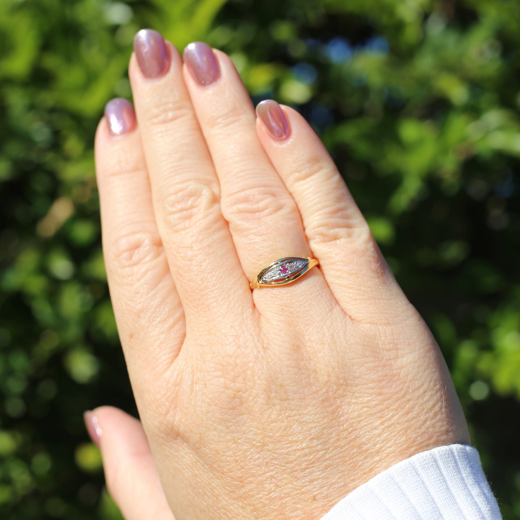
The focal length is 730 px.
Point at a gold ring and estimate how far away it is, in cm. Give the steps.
Position in the image: (283, 271)
Edge pixels: (249, 284), (316, 260)
Size in the image = sqrt((316 - 249)**2 + (284 - 260)**2) = 71 px
True size ~ 1.9 cm
Distance from the camera = focal length * true size / size in the image = 730 * 1.9 / 71 = 19.5 cm
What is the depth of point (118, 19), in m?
0.25
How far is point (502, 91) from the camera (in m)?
0.27
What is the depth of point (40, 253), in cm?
26.1
